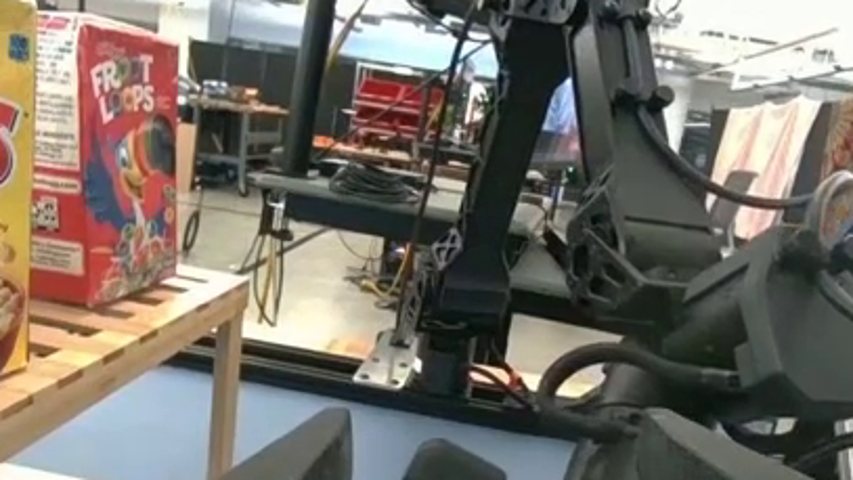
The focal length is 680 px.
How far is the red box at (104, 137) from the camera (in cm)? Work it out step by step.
Physical size ~ 12.0 cm
Opposite edges: (102, 303), (106, 20)
Size in the image = sqrt((106 - 102)**2 + (303 - 20)**2) = 283 px
Distance = focal length * physical size / size in the image = 680 * 12.0 / 283 = 28.8 cm
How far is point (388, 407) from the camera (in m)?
0.67
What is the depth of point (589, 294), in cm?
33.9
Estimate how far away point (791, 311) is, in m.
0.25
